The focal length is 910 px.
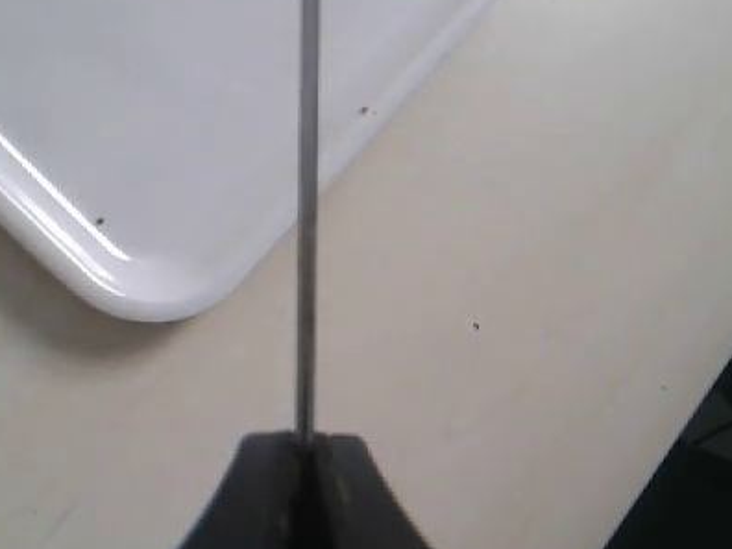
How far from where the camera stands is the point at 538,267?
315mm

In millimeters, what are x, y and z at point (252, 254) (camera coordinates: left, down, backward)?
(32, -6, -257)

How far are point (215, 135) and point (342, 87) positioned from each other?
1.80 inches

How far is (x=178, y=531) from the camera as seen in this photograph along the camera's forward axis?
0.247 m

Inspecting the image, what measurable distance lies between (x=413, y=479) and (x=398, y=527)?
0.197 meters

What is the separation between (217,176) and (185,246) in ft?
0.075

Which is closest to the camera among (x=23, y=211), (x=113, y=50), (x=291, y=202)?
(x=23, y=211)

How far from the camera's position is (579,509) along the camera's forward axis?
0.315 meters

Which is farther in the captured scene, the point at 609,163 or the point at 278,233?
the point at 609,163

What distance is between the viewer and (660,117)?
0.348 metres

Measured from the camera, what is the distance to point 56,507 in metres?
0.232

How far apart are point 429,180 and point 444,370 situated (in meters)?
0.061

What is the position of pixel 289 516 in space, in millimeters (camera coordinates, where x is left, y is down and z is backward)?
(8, 25, -95)

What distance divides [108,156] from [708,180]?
0.754ft

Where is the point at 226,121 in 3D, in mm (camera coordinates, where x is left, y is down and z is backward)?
(41, -45, -262)

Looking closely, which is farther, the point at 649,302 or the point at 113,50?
the point at 649,302

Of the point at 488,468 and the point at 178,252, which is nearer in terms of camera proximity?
the point at 178,252

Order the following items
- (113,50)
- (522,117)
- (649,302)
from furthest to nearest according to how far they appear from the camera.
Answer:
(649,302), (522,117), (113,50)

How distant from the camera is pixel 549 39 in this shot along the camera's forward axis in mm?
325

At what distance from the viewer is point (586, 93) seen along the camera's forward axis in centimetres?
33.1

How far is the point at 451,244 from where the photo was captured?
0.298 metres

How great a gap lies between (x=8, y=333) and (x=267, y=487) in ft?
0.505

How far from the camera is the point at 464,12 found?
301 mm
